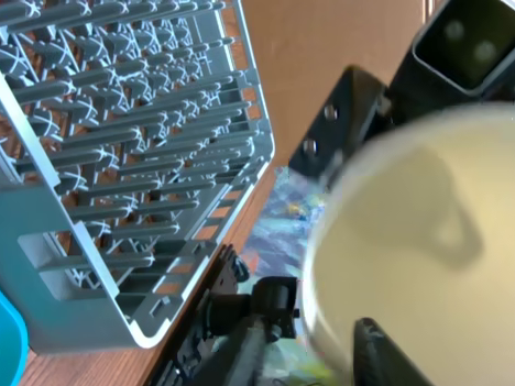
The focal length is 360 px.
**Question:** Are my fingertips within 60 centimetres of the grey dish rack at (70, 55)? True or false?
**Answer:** True.

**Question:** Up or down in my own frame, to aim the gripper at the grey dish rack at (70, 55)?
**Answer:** Up.

